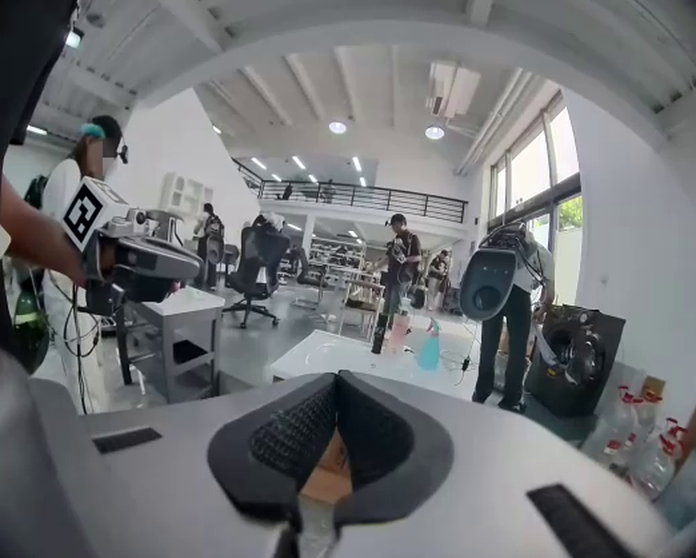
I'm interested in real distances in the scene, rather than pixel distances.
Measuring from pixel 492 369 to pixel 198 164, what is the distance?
5584 millimetres

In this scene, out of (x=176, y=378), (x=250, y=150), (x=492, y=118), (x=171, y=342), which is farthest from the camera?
(x=250, y=150)

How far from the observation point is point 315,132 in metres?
7.162

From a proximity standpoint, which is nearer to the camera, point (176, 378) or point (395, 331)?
point (395, 331)

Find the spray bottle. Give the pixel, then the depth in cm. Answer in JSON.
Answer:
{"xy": [427, 347], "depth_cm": 82.7}

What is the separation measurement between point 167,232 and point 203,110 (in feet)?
10.439

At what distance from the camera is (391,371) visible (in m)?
0.755

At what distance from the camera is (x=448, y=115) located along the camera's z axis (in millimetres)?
4459

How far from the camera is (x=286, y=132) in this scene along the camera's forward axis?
7.308 m

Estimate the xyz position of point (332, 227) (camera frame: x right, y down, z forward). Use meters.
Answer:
(-0.642, -2.186, 8.439)

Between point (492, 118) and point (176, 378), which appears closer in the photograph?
point (176, 378)

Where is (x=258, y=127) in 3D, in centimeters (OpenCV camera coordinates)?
(-403.8, -689.7, 738.4)

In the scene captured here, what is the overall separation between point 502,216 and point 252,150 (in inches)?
388.09

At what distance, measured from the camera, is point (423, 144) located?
6.596m

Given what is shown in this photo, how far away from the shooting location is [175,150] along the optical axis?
2.678 meters

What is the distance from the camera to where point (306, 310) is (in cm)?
333.2

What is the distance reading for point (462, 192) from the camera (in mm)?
6568

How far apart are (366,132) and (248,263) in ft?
25.087
